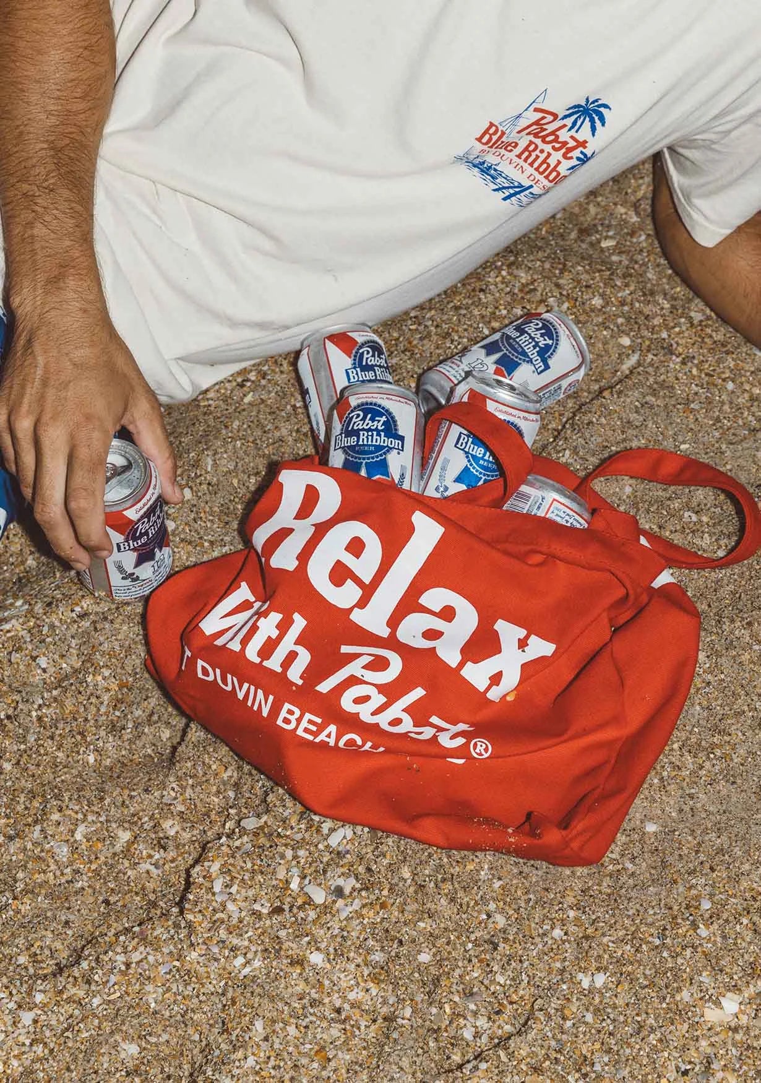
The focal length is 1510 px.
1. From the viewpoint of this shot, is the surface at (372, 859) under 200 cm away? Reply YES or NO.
YES.
